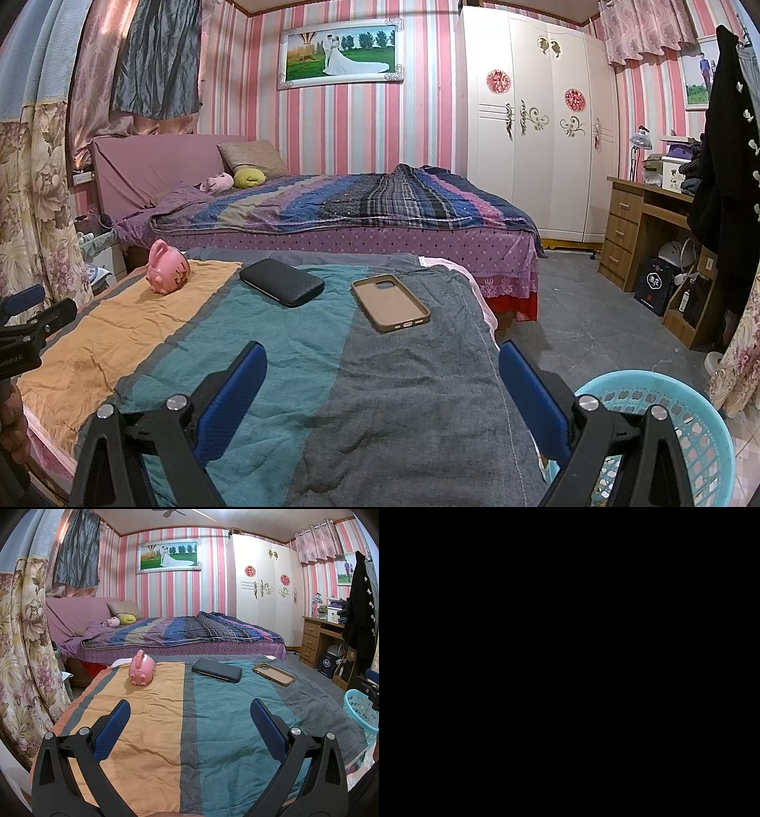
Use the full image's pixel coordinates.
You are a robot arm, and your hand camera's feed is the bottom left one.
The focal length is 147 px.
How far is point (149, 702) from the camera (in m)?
0.318
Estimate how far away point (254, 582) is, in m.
2.051
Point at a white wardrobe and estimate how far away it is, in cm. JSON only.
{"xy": [263, 587], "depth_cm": 207.0}
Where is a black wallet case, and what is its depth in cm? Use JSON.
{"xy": [217, 670], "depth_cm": 44.4}
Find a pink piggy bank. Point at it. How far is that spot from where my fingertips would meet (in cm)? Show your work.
Where the fingertips would meet: at (189, 698), depth ≈ 13.1 cm
Pink piggy bank: at (142, 671), depth ≈ 37.5 cm
Ahead = object depth − fingertip depth = 37.5 − 13.1 = 24.4 cm
Right of the fingertips ≈ -12.5 cm
Down from the fingertips ≈ -0.3 cm
Distance = √(ahead² + right² + down²) = √(24.4² + (-12.5)² + (-0.3)²) = 27.4 cm
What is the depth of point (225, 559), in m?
2.421
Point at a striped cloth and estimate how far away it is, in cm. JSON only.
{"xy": [147, 722], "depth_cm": 25.6}
